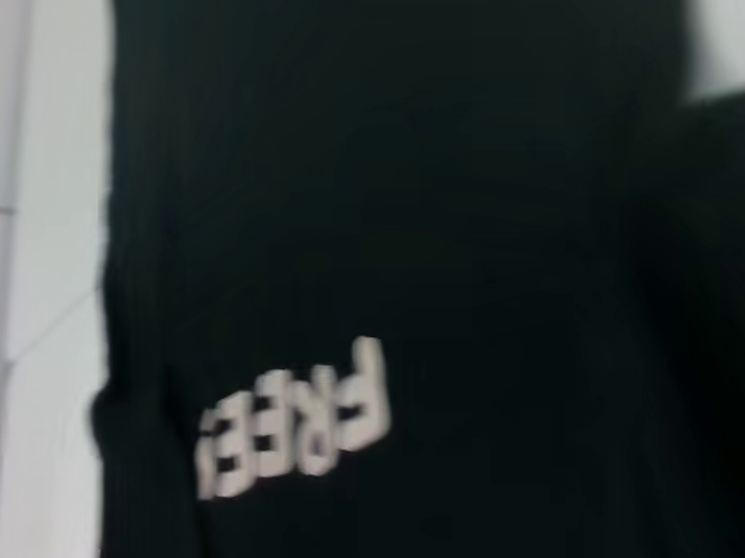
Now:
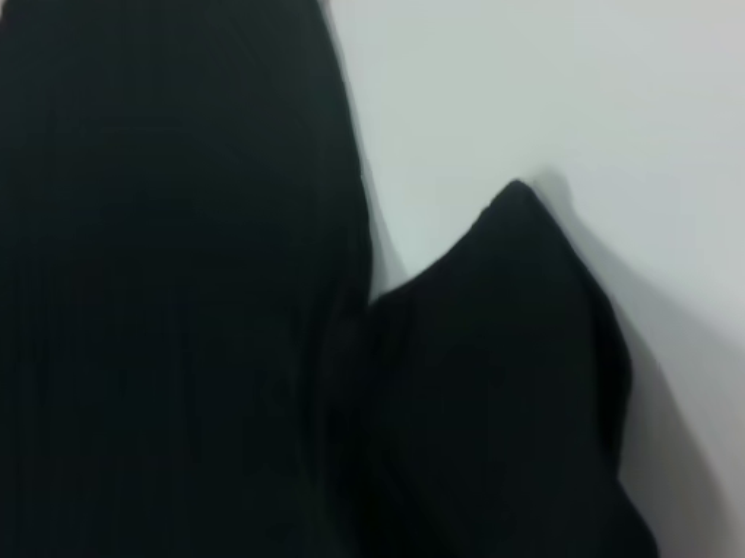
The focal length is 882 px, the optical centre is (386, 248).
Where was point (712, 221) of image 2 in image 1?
out of view
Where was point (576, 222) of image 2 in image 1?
out of view
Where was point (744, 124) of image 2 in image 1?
out of view
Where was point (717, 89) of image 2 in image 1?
out of view
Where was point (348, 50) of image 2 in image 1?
out of view
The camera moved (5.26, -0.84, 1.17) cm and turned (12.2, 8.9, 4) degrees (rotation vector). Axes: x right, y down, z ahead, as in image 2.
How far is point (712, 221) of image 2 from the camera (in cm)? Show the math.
In image 1: out of view, so can't triangulate
Estimated depth ≈ 22.9 cm
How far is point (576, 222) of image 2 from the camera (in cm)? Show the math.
In image 1: out of view, so can't triangulate
Estimated depth ≈ 25.9 cm
